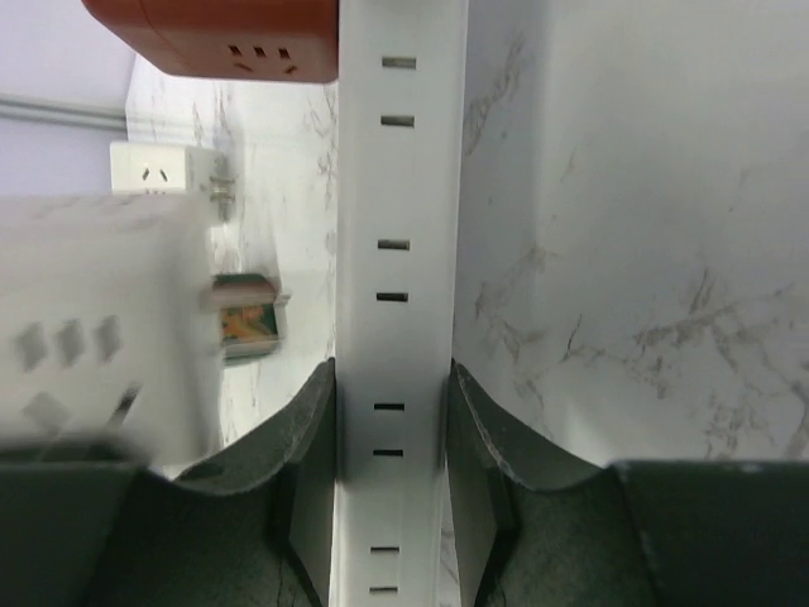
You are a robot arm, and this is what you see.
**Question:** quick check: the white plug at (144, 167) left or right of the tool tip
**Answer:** left

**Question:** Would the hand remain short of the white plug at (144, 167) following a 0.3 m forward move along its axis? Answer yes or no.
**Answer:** no

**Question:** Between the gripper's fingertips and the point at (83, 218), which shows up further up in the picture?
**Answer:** the point at (83, 218)

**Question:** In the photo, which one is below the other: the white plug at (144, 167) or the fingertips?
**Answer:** the fingertips

